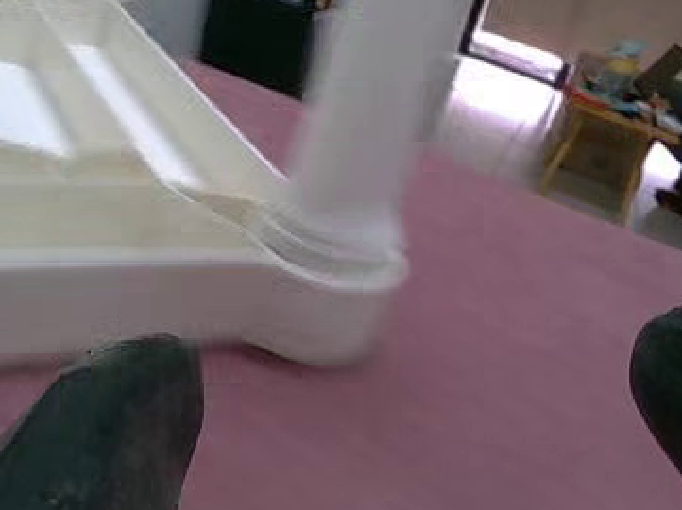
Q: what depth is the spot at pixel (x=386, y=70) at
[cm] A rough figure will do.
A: 24 cm
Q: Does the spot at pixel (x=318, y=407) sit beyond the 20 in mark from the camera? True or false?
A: false
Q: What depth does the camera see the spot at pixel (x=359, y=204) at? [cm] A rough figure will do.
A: 25 cm
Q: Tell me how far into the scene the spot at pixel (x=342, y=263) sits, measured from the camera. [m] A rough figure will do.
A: 0.26 m
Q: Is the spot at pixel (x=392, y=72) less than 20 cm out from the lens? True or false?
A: false
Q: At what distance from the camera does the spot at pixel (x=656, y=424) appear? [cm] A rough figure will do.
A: 9 cm
